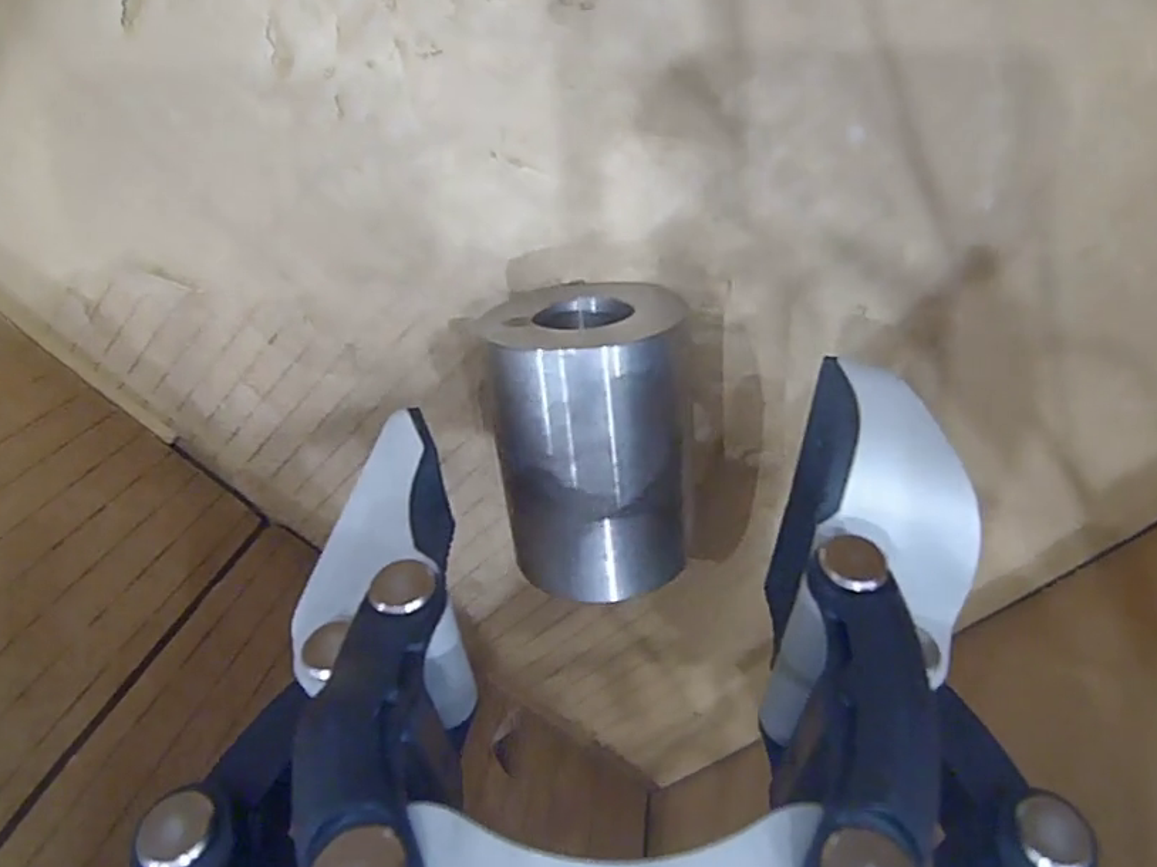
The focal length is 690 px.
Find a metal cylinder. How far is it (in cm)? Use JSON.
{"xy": [587, 365], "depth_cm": 9.9}
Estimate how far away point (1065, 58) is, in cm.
11.0
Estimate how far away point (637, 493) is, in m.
0.109
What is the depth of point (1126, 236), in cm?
12.3
